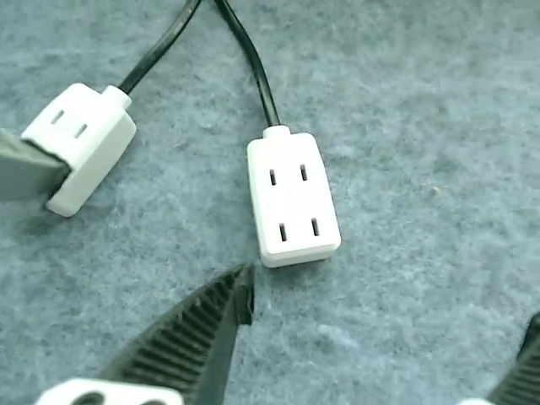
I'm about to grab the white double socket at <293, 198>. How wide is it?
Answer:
Just about 3.0 centimetres.
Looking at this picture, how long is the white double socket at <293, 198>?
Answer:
Best guess, 5.7 centimetres.
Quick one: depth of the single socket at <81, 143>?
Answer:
I'd estimate 14.8 centimetres.
